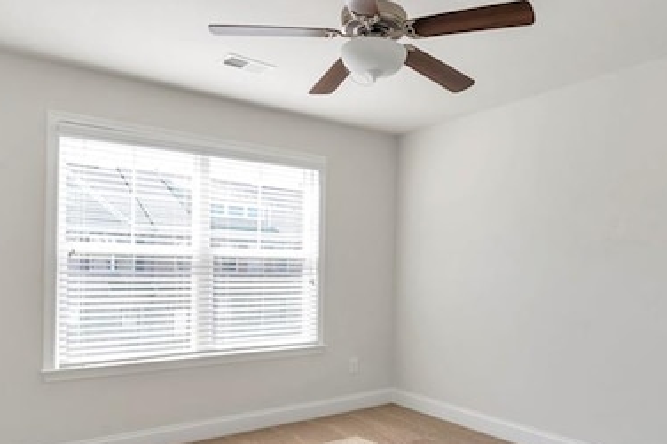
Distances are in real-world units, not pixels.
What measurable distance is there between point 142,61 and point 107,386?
80.3 inches

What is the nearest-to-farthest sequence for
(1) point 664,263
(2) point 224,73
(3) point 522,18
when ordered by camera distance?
(3) point 522,18, (1) point 664,263, (2) point 224,73

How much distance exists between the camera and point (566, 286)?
11.9ft

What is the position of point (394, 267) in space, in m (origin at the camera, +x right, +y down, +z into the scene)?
(0.57, 0.42, 5.12)

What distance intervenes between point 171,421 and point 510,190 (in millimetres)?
2902

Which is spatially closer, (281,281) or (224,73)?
(224,73)

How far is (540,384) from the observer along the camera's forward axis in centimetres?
372

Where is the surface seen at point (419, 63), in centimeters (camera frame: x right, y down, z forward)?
(40, -71, 258)

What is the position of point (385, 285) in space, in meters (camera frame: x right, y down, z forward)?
(0.49, 0.58, 5.08)

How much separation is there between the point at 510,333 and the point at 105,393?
2769 mm

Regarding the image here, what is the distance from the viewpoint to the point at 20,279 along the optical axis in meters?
3.52

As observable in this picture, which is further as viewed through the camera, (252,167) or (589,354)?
(252,167)

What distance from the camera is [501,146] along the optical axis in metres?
4.16

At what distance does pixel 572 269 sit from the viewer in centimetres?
359

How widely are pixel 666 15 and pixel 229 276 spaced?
3.21 metres

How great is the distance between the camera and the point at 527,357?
3827mm

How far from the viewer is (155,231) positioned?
13.0 feet

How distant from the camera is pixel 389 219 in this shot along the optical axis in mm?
5118

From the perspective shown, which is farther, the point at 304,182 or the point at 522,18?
the point at 304,182

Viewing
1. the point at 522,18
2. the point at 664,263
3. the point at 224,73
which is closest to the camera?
the point at 522,18

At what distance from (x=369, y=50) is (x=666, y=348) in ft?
7.76

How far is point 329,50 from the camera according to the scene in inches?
130

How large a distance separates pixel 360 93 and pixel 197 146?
3.98ft
